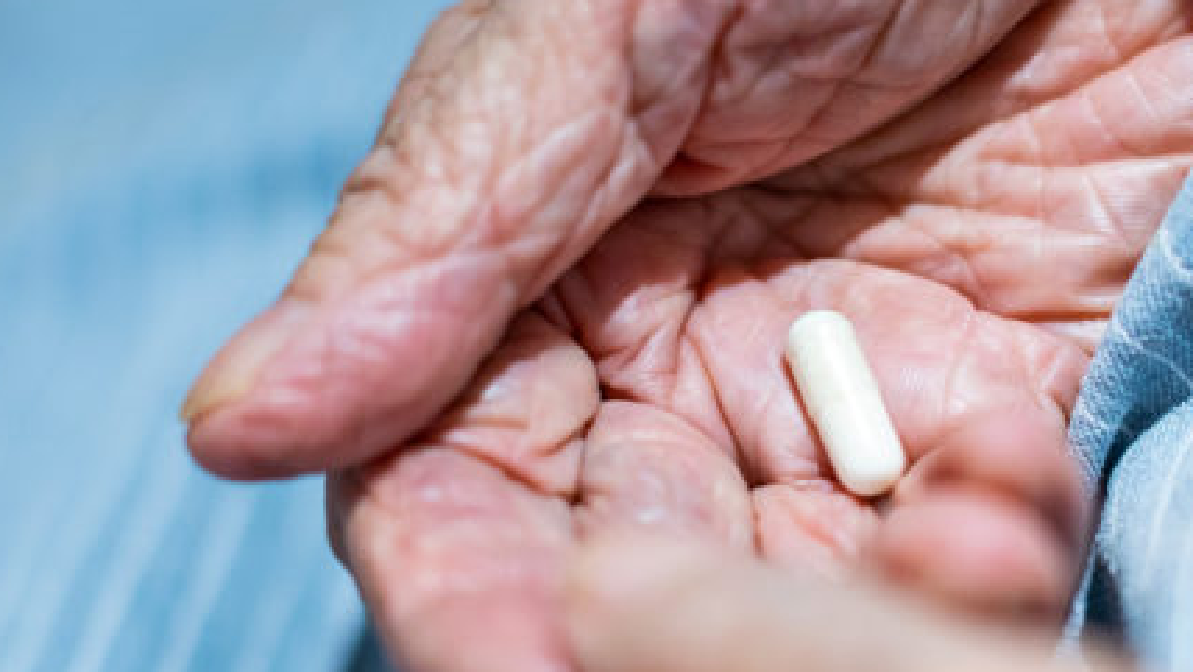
Q: Teleop here, how wide is the white capsule pill so I can set the jaws? Tell me briefly.
A: About 7mm.
Q: The length of the white capsule pill is what? Tell me briefly.
A: Looks like 18mm.
Q: Compute the depth of the white capsule pill in camera coordinates. Tell me briefly.
A: About 240mm from the camera.
